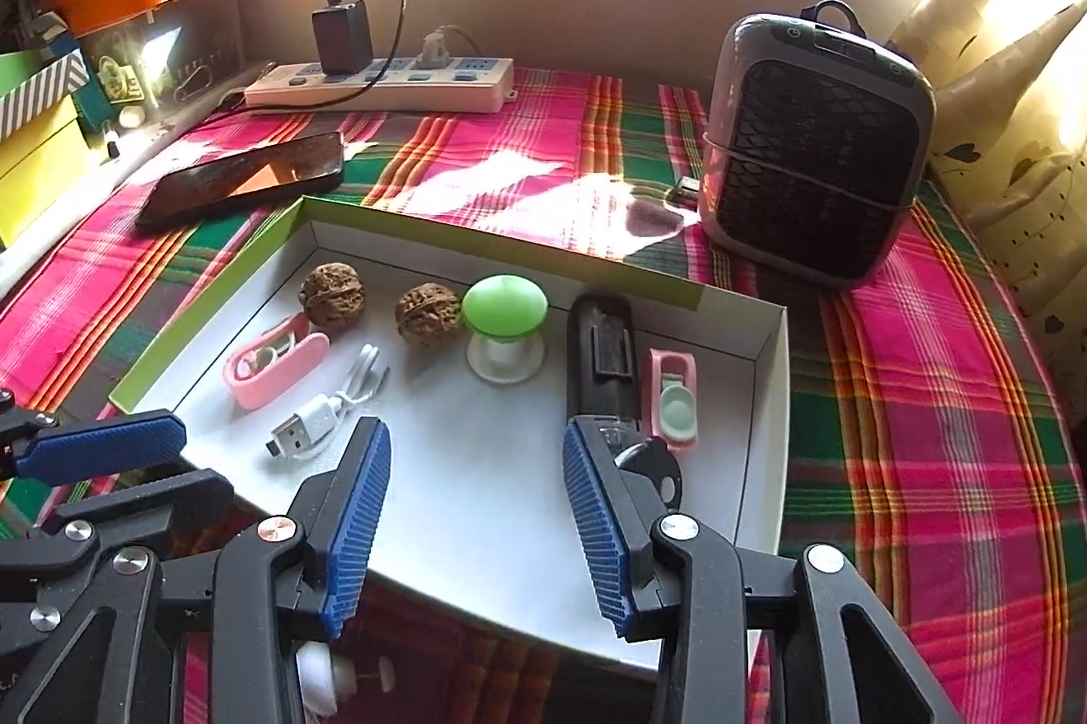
### Can you tell how far the green-topped knob located at (505, 306) is from the camera?
About 19.3 centimeters.

### Can you tell how far the small heater located at (821, 121) is from the camera?
About 18.0 centimeters.

### Can you tell how far the dark phone is from the camera?
About 32.6 centimeters.

### is the green-topped knob located at (505, 306) over 6 centimeters wide
Answer yes or no.
No.

